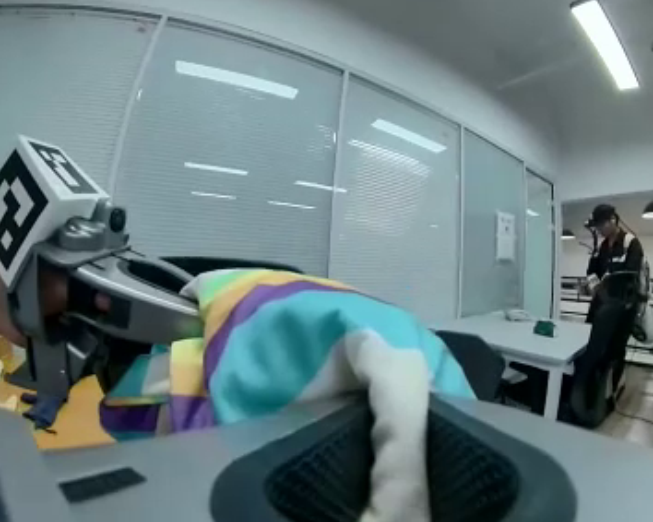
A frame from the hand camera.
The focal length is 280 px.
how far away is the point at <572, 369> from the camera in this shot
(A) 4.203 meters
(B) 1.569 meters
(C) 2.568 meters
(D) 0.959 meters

D

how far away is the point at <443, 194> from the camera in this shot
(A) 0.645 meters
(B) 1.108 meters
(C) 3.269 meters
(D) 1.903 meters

D

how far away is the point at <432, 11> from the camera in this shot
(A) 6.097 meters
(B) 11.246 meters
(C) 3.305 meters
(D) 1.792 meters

D

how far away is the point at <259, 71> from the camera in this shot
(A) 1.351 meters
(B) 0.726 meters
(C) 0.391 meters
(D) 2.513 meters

A

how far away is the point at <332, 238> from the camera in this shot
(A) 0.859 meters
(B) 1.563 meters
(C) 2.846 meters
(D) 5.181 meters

B

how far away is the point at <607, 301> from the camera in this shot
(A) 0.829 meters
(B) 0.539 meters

A

